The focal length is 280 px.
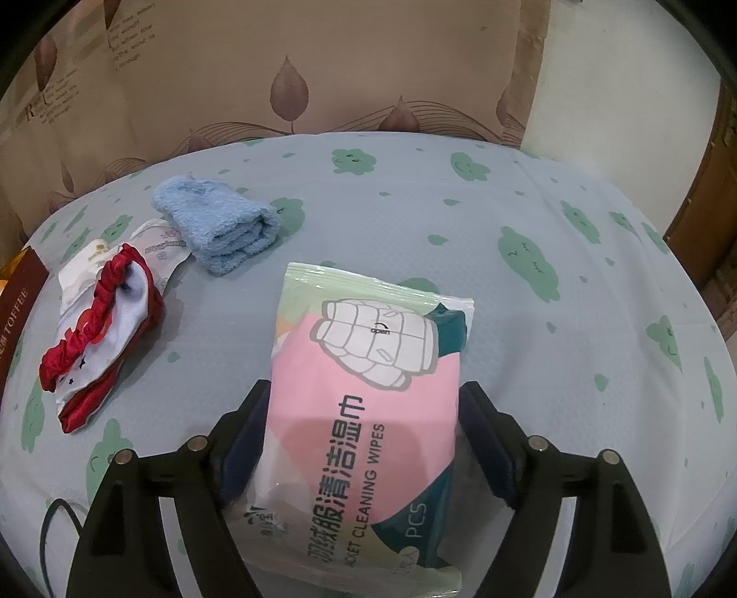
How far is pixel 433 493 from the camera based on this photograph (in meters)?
0.075

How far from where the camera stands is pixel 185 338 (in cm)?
13.3

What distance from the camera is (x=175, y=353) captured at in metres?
0.127

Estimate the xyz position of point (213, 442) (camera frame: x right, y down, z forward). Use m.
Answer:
(-0.045, 0.038, 0.068)

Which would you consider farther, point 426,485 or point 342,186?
point 342,186

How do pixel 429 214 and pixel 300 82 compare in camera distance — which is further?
pixel 300 82

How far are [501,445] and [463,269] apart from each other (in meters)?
0.118

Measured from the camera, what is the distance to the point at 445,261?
170 millimetres

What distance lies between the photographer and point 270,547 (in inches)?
2.43

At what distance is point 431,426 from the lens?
87 millimetres

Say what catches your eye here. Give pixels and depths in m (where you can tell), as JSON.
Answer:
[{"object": "brown toffee box", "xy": [19, 304]}, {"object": "folded blue towel", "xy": [221, 223], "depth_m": 0.141}, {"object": "red-frilled white sock", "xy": [97, 322]}, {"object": "table", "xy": [553, 276], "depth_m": 0.166}]

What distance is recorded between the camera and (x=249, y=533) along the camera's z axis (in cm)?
6.1

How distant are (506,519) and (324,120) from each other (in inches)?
16.44

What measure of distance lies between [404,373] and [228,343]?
0.092 m

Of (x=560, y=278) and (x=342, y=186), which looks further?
(x=342, y=186)

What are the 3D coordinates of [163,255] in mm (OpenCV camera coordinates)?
(-140, -38, 155)

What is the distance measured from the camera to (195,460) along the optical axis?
6.1 cm

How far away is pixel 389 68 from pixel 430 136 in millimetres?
107
